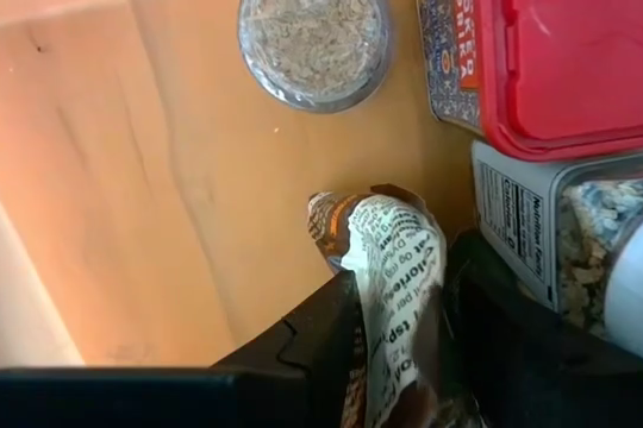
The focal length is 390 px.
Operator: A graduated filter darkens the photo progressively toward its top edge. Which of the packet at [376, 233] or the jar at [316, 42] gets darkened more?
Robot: The jar
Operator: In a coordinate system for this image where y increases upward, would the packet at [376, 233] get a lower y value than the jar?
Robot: Yes
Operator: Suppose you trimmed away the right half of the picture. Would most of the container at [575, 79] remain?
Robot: No
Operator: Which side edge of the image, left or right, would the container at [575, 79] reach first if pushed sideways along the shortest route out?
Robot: Right
